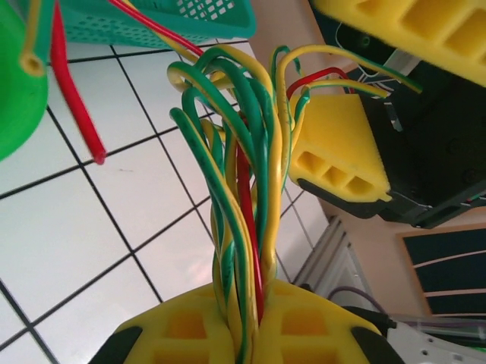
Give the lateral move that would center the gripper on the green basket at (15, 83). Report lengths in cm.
13.9cm to the left.
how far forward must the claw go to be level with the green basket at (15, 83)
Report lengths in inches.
Approximately 4.7in.
